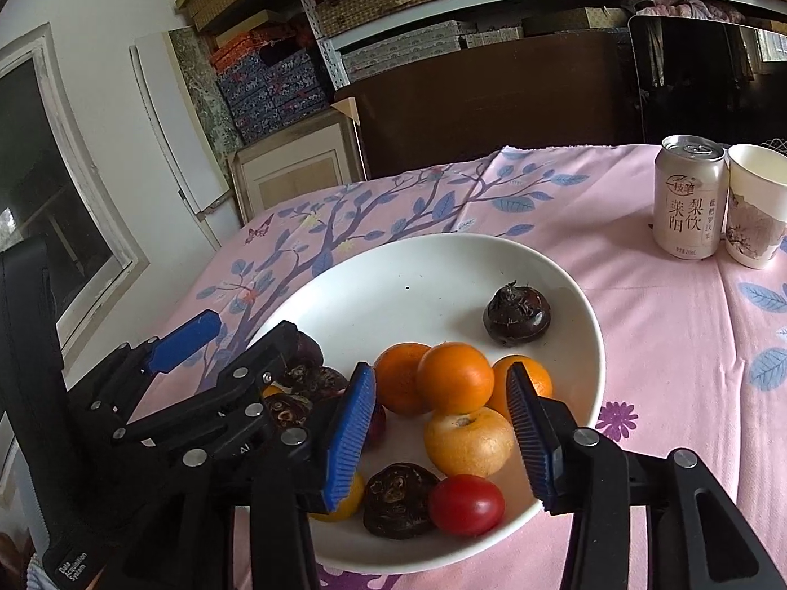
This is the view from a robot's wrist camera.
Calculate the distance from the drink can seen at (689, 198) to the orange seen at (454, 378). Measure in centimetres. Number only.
21.1
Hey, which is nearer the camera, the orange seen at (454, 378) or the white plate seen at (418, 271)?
orange
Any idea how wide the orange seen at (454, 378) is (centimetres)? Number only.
3.6
